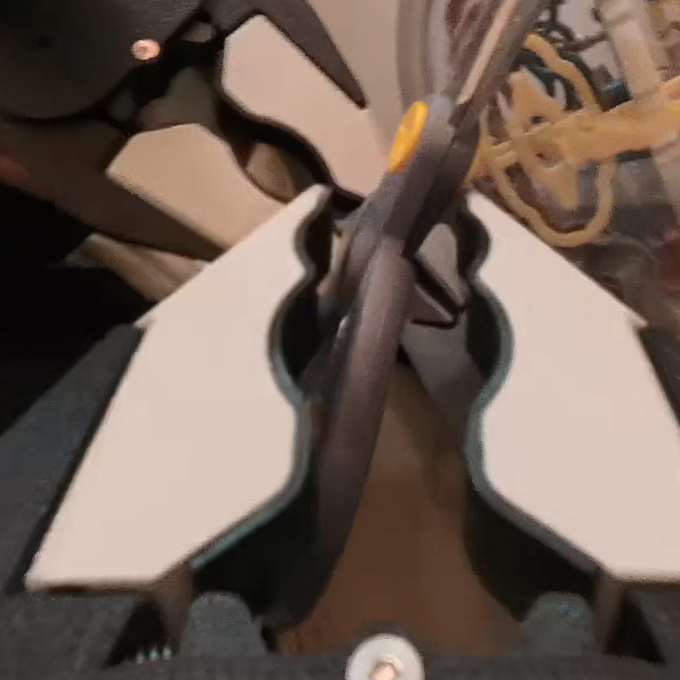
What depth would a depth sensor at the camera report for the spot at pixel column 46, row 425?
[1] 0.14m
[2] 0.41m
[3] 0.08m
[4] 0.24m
3
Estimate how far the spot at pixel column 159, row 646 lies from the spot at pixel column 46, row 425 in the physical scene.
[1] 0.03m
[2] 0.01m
1
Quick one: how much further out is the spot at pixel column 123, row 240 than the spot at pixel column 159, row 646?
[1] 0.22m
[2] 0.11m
2
